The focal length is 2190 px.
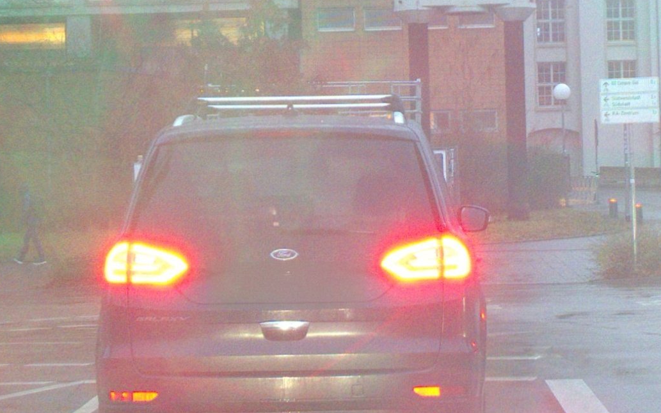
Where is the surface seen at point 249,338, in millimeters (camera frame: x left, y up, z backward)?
(348, -569, -9548)

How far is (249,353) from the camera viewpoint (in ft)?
31.5

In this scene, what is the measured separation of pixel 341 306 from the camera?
957 centimetres

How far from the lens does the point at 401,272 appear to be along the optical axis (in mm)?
9606

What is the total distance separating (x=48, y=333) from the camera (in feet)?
31.7

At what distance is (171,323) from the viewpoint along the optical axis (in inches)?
378

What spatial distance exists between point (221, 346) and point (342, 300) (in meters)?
0.56

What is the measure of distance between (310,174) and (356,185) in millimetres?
209

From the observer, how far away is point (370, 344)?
956 centimetres

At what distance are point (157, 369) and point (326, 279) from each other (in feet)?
2.72

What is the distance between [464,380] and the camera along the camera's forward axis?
31.6 feet

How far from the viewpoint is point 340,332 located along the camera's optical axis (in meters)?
9.59

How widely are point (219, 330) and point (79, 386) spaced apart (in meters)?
0.66

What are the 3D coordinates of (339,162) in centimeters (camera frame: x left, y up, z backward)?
(-4, 19, -960)

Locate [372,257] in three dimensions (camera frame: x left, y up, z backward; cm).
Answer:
(-18, -22, -959)

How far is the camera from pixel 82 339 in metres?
9.64

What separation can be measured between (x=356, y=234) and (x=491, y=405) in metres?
0.95

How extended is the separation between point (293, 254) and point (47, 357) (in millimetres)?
1505
